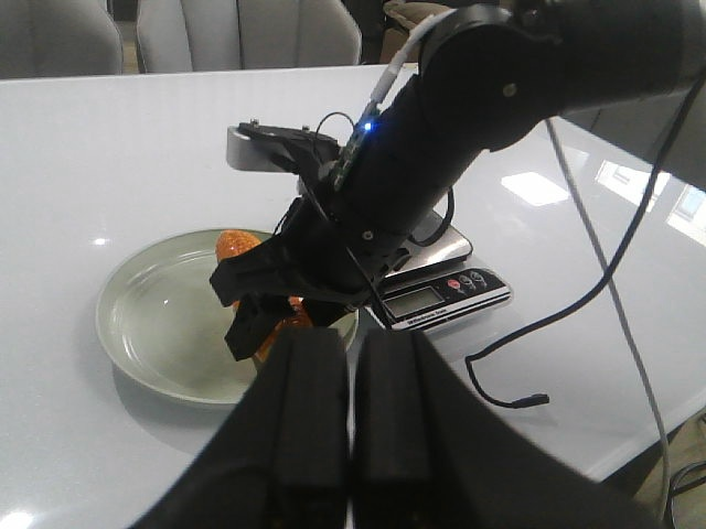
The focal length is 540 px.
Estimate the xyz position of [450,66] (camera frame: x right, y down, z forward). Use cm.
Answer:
(4.4, -7.9, 24.8)

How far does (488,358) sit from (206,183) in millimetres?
365

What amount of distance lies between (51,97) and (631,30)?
2.424ft

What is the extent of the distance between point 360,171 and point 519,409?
0.246m

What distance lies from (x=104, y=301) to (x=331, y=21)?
3.086 feet

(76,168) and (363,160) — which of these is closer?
(363,160)

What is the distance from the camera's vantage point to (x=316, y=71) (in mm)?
988

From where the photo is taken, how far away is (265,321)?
0.341 meters

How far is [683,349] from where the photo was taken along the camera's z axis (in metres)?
0.512

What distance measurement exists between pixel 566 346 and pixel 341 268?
273 mm

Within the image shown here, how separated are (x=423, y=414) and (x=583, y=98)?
0.213 m

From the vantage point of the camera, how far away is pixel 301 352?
0.097 metres

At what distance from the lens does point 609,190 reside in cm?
76.7

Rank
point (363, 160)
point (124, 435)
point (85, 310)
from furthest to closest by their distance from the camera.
point (85, 310) → point (124, 435) → point (363, 160)

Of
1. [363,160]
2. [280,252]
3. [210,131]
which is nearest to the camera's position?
[363,160]

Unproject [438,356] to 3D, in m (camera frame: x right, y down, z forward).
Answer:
(0.015, 0.021, 0.097)

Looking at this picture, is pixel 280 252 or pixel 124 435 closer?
pixel 280 252

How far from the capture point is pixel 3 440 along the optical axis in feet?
1.108

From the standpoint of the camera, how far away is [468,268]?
523mm

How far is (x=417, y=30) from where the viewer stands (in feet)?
0.906

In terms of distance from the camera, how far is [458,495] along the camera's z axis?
0.067 m

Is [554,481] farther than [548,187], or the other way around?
[548,187]

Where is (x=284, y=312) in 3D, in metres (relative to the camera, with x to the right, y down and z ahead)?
(-0.045, 0.047, 0.348)
